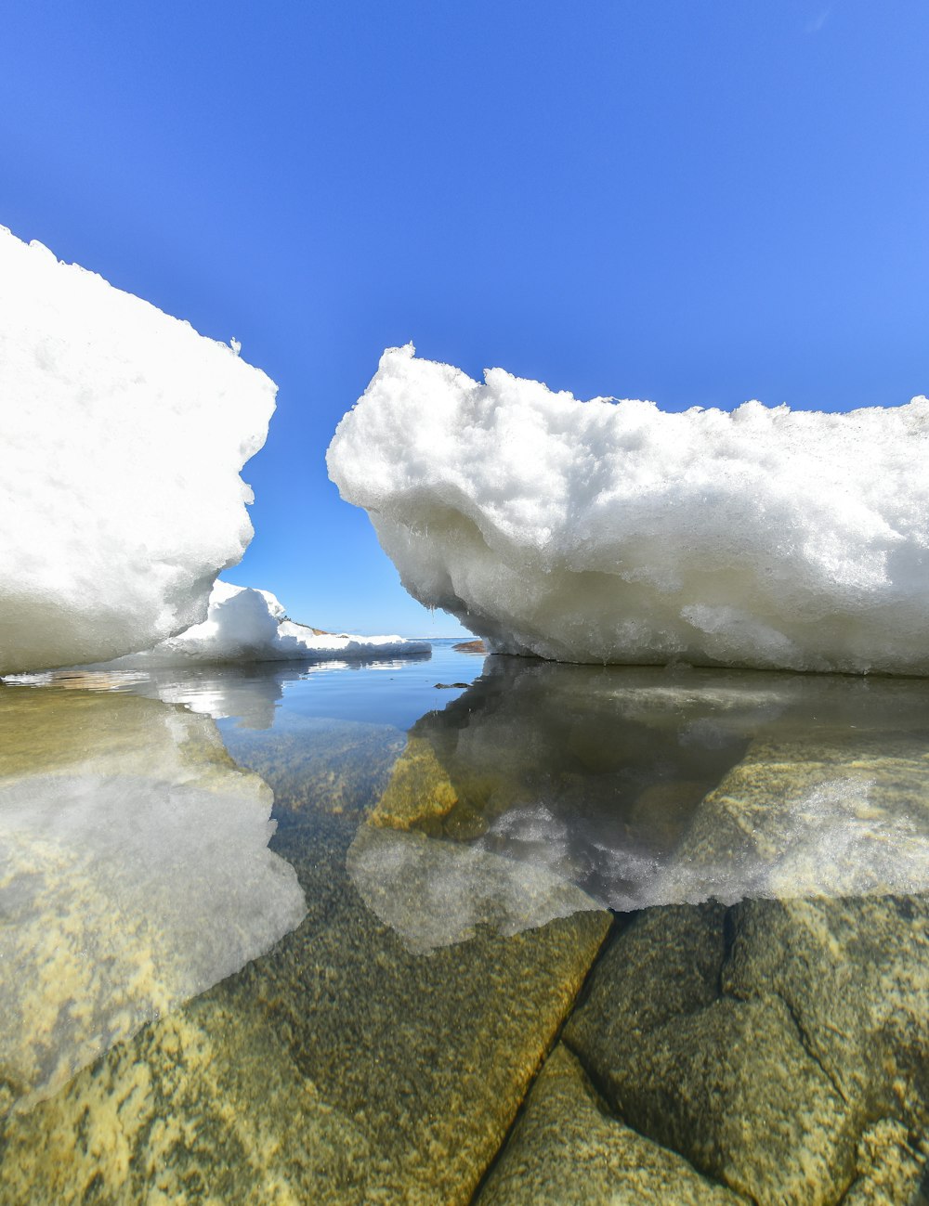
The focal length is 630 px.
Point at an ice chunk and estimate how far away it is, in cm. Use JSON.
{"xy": [259, 637], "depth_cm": 378.3}
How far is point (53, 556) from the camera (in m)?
2.051
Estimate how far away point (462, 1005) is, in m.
1.010
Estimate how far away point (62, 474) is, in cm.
208.2
